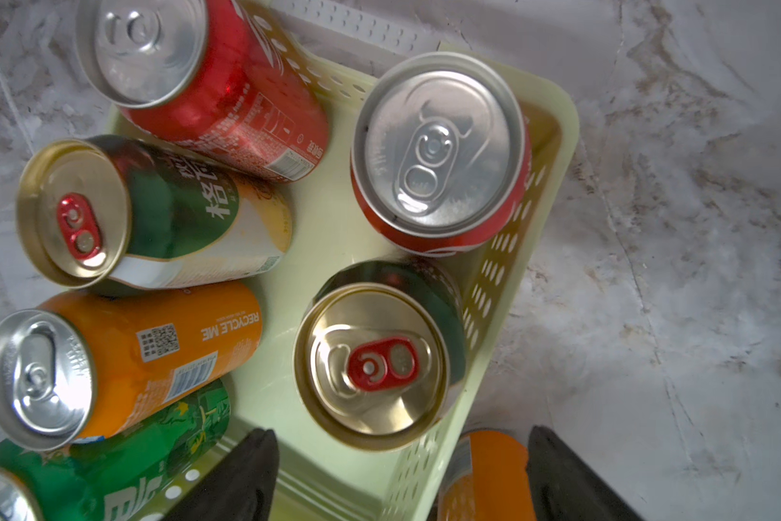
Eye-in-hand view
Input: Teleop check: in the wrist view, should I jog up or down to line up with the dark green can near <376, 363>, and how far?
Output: 1.0cm up
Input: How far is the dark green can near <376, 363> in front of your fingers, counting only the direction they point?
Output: 2.0cm
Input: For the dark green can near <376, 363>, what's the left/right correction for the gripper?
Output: 0.9cm left
